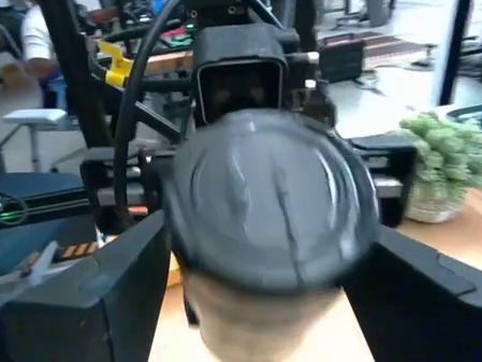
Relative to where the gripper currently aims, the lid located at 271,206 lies 0.001 m to the right and 0.024 m up.
